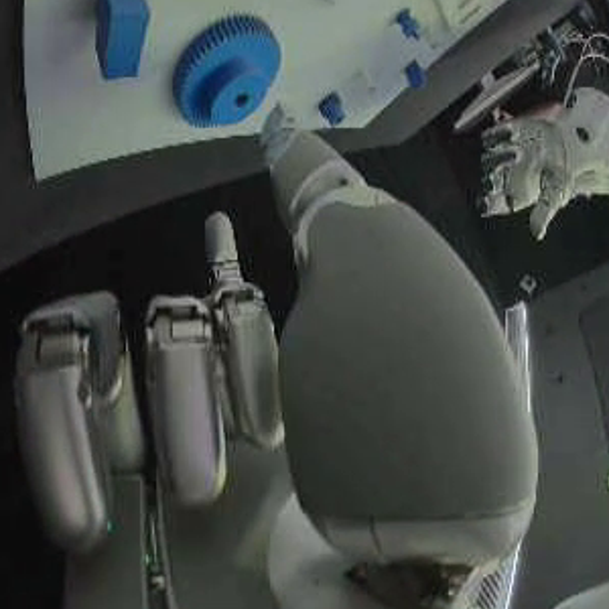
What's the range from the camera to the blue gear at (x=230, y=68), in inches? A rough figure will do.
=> 5 inches
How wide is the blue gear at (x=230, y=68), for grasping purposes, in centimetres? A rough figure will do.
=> 6 centimetres
